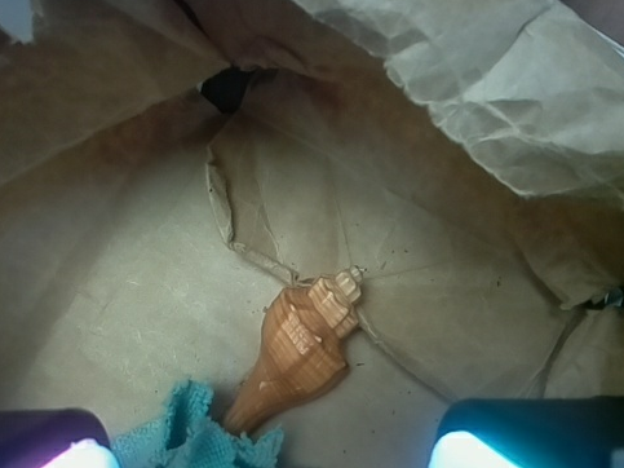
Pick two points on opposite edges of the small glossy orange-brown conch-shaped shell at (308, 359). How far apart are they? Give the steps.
Real span ≈ 2.9 cm
Opposite edges: (261, 340), (344, 373)
Apparent span = √((344 − 261)² + (373 − 340)²) = 89 px
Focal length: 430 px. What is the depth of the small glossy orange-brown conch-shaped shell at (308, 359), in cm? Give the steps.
Distance = focal length × real span ÷ apparent span = 430 × 2.9 ÷ 89 = 14.0 cm
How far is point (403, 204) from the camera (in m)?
0.16
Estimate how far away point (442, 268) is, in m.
0.16
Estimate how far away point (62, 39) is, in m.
0.09
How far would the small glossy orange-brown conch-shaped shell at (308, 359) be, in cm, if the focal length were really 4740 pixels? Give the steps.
Distance = focal length × real span ÷ apparent span = 4740 × 2.9 ÷ 89 = 154.4 cm
